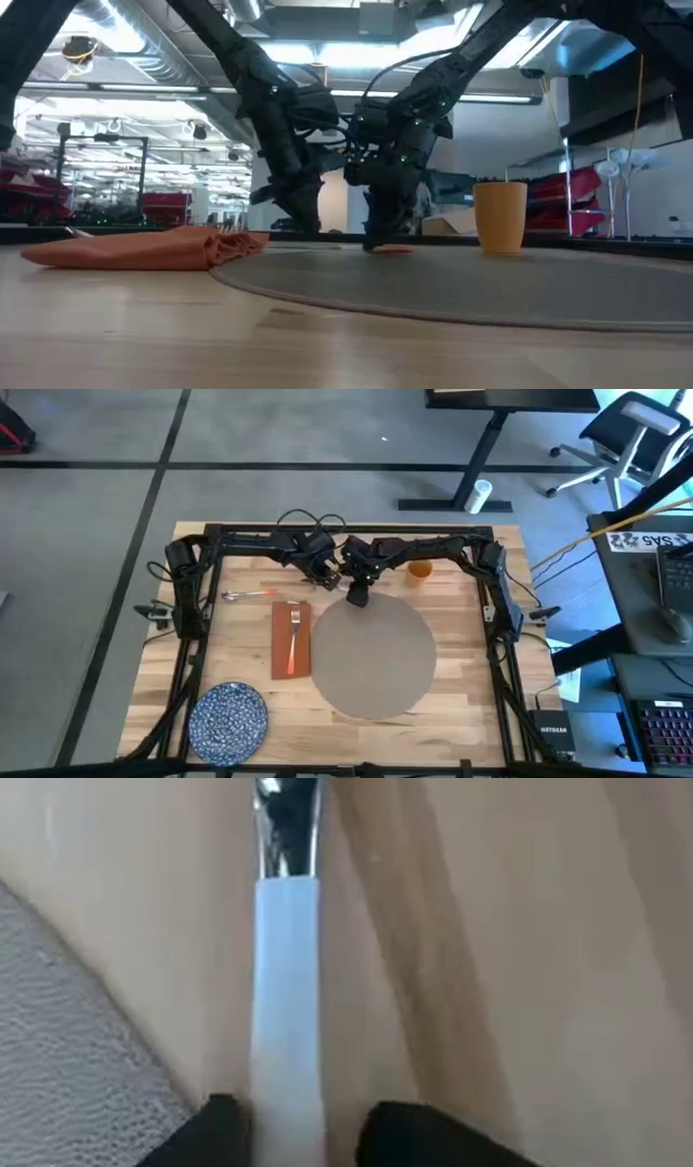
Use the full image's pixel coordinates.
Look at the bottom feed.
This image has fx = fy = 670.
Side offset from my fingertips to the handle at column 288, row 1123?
left by 0.7 cm
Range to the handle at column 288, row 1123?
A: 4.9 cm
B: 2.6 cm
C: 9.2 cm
C
